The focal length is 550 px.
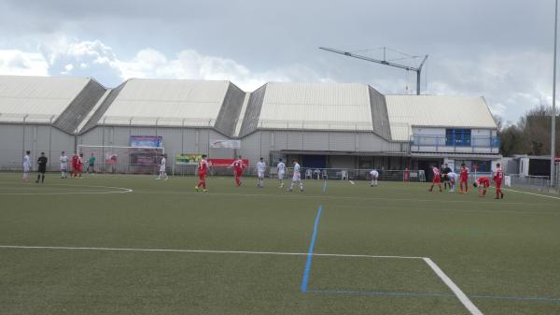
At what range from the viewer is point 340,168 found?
58.8 meters

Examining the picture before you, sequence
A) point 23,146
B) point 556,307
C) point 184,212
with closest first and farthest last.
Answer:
point 556,307, point 184,212, point 23,146

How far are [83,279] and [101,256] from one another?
1753 millimetres

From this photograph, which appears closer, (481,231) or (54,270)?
(54,270)

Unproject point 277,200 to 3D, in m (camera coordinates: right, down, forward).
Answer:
(-0.10, 1.78, 22.84)

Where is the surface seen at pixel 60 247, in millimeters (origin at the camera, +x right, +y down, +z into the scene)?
(-3900, 1590, 9773)

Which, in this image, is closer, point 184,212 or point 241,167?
point 184,212

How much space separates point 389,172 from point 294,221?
1637 inches

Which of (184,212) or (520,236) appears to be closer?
(520,236)

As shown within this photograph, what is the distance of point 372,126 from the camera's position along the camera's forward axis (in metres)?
60.2

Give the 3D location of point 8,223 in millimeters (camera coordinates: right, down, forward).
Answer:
(-6348, 1552, 12898)

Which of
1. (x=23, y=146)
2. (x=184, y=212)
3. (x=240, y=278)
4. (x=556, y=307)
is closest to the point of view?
(x=556, y=307)

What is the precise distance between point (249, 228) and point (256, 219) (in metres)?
2.13

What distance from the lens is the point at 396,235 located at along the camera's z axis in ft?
41.1

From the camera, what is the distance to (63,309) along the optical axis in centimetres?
587

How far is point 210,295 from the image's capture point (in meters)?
6.54

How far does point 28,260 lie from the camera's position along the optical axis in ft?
27.8

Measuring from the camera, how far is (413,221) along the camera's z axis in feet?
51.1

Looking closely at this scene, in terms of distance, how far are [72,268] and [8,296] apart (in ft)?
5.33

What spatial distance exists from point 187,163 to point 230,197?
35.0 metres

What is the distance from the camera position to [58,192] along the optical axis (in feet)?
81.7

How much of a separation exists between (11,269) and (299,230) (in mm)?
6698

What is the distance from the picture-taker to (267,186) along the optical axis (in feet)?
117
